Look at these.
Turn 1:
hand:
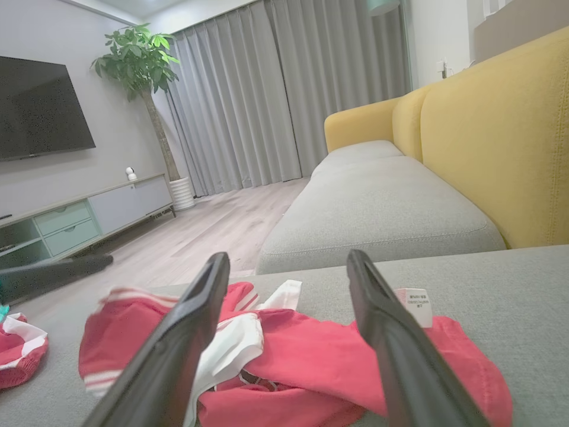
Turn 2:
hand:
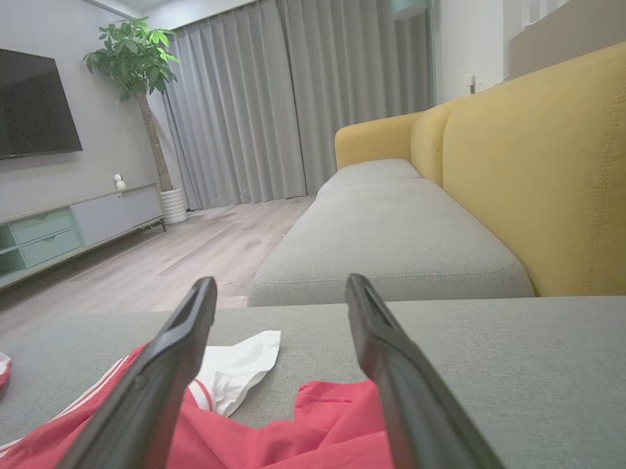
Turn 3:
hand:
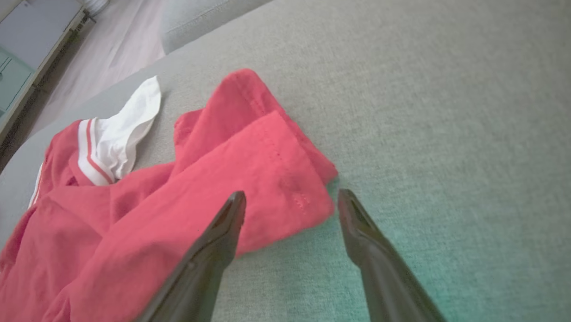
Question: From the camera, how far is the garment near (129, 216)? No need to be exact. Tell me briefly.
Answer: About 13 cm.

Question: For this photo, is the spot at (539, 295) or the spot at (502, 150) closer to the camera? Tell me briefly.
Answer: Pretty sure it's the spot at (539, 295).

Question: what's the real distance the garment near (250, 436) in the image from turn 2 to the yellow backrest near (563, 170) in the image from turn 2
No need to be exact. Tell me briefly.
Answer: They're about 61 cm apart.

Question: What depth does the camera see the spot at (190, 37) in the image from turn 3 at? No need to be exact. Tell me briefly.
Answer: The depth is 51 cm.

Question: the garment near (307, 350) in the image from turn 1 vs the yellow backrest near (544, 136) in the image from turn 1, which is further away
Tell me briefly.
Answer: The yellow backrest, I'd say.

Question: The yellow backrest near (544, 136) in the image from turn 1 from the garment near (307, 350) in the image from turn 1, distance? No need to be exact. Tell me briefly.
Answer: About 54 cm, straight-line.

